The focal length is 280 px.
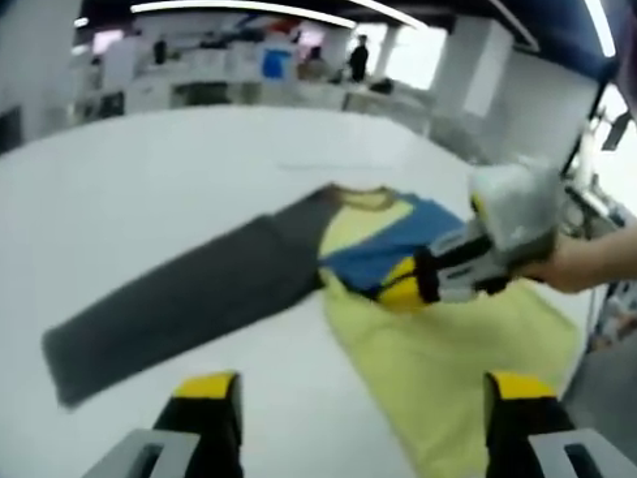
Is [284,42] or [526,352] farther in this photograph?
[284,42]

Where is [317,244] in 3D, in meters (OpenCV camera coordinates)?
(-0.002, 0.006, 0.346)

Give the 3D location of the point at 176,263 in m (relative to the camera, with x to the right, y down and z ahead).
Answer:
(-0.159, 0.024, 0.279)

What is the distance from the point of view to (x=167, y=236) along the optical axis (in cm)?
31.3

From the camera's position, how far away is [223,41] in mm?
4419

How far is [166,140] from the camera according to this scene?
0.578 meters

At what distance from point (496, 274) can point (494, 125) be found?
518.4 cm

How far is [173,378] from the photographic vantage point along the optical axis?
0.181 metres

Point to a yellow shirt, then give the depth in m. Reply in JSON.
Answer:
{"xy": [455, 371], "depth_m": 0.218}

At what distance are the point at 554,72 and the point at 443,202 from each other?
4932mm

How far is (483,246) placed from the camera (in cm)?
23.1

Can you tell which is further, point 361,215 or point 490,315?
point 361,215

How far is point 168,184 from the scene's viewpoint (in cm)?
41.4

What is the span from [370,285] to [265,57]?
2.439 metres

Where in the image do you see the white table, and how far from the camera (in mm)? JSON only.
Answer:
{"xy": [129, 189], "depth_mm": 385}

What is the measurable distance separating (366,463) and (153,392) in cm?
17.3

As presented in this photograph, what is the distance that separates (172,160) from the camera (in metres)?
0.486

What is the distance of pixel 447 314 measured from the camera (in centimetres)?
28.2

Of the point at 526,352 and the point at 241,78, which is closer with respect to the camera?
the point at 526,352

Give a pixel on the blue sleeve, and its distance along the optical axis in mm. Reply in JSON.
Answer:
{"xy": [370, 257], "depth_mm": 338}

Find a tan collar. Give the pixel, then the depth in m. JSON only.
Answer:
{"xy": [364, 193], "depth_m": 0.487}
